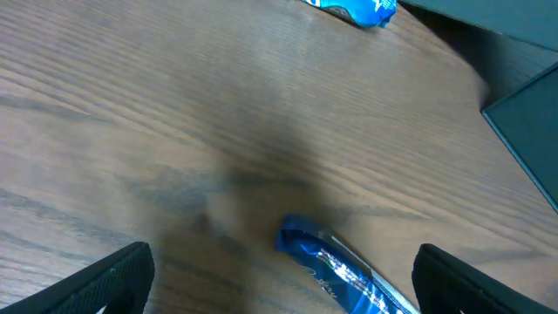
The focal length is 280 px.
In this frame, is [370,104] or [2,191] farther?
[370,104]

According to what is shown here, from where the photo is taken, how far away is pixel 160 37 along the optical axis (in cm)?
23.2

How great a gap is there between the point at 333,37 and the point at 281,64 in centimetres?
6.9

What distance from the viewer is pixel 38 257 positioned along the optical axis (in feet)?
0.528

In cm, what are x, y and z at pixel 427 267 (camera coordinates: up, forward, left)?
(-3.3, 8.6, -4.5)

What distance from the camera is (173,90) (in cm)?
21.8

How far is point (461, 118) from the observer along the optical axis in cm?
28.0

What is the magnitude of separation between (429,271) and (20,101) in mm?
255

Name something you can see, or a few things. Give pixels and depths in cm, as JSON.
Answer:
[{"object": "dark blue wrapper", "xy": [350, 279], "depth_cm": 18.1}]

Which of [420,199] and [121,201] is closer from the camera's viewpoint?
[121,201]

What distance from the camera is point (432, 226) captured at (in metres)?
0.227

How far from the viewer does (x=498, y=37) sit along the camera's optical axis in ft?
1.139

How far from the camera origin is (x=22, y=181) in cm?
17.2

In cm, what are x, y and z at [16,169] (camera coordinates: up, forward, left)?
(-0.7, 17.4, 16.5)

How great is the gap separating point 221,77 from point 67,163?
125 mm

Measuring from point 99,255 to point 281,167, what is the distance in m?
0.129

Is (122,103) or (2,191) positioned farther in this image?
(122,103)

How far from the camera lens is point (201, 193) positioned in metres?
0.195
